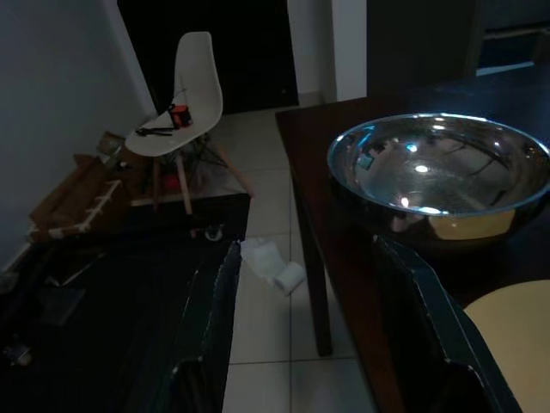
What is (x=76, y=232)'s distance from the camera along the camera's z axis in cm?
131.3

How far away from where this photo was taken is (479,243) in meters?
0.252

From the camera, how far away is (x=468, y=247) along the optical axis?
0.255 m

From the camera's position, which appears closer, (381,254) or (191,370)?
(191,370)

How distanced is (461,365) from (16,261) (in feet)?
4.918

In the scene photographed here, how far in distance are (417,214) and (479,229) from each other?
4.3 cm

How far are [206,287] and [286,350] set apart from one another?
3.063 feet

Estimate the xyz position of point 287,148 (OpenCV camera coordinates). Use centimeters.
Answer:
(1.5, -8.5, 50.4)

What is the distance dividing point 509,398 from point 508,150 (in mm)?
315

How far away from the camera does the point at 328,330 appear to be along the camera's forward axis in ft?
2.870

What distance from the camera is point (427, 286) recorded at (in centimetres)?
7.8

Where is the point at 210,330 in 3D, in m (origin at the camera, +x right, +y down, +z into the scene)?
(-0.014, 0.025, 0.072)

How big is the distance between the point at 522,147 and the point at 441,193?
0.246 ft

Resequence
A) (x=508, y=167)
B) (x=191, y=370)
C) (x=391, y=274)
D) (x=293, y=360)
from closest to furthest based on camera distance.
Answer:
(x=191, y=370) → (x=391, y=274) → (x=508, y=167) → (x=293, y=360)

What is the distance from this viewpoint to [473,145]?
0.338m

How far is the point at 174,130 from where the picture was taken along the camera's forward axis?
52.44 inches

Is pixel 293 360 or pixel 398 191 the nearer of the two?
pixel 398 191

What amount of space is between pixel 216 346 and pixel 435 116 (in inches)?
13.87

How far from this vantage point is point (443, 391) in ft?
0.219

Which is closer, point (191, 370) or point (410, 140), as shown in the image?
point (191, 370)

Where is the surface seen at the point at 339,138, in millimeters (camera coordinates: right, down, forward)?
(64, -69, 356)

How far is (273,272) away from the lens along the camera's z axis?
1.149 metres

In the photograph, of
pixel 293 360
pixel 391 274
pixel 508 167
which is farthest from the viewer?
pixel 293 360
